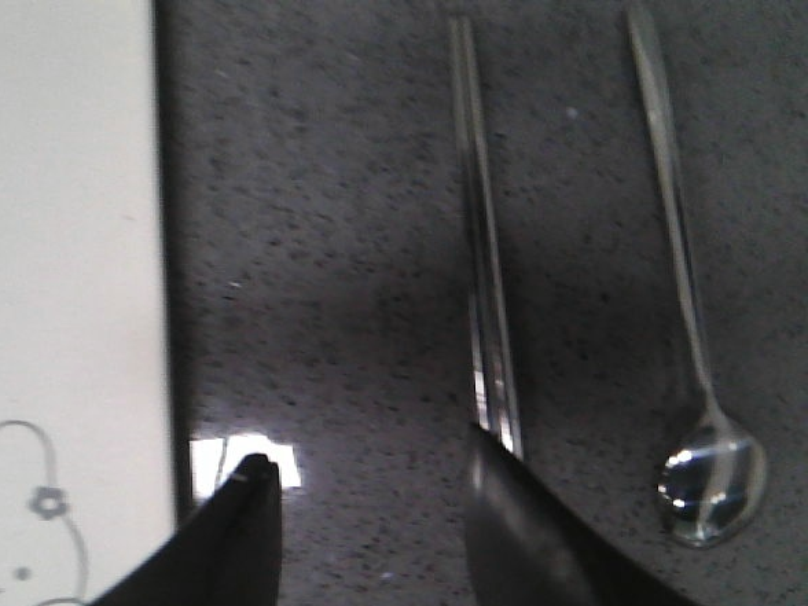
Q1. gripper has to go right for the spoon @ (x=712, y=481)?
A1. Yes.

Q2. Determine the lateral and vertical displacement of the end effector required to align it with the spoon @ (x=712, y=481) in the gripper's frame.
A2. It's 4.4 in right and 2.4 in down.

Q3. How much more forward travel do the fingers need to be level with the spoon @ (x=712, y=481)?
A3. 3.7 in along the approach axis.

